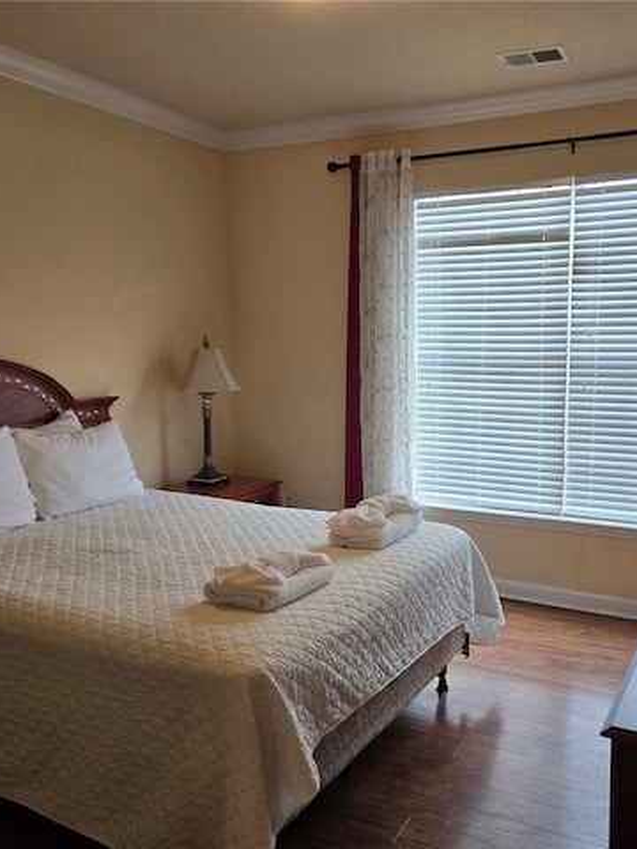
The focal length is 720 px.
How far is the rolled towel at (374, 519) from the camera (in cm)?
274.2
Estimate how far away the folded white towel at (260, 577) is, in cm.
215.6
